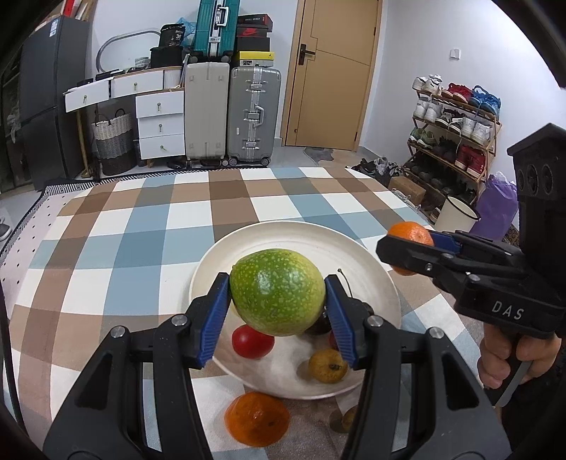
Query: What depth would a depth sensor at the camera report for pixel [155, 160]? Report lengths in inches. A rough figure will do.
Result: Roughly 57 in.
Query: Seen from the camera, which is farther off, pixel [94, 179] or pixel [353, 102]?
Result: Pixel [353, 102].
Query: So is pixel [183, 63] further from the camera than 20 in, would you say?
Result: Yes.
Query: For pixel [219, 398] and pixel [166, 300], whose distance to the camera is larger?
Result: Pixel [166, 300].
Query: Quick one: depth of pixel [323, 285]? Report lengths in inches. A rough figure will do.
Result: Roughly 4 in.
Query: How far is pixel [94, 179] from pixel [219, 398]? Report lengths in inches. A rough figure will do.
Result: Roughly 71 in.
